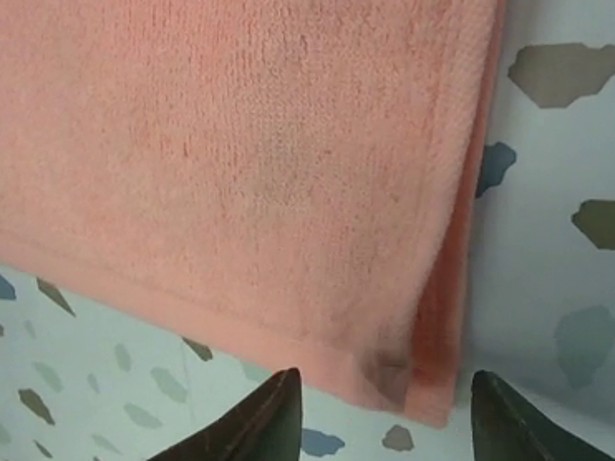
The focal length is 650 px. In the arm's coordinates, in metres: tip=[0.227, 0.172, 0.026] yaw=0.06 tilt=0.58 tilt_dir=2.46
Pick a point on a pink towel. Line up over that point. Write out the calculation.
Pink towel: at (196, 111)
Where the gripper would land: (406, 361)
Error right in the picture ≈ -0.054 m
Error up in the picture ≈ 0.055 m
Picture right, in the arm's axes = (cos(yaw), sin(yaw)) = (cos(0.06), sin(0.06)) = (0.998, 0.060)
Picture up, in the arm's axes = (-sin(yaw), cos(yaw)) = (-0.060, 0.998)
Move = error right * picture right + error up * picture up = -0.054 * (0.998, 0.060) + 0.055 * (-0.060, 0.998) = (-0.057, 0.052) m
Target = tip + move = (0.227, 0.172) + (-0.057, 0.052) = (0.170, 0.224) m
Distance to move = sqrt((-0.057)^2 + 0.052^2) = 0.077 m
Lined up already (within 0.02 m)? 0.077 >= 0.02, so no
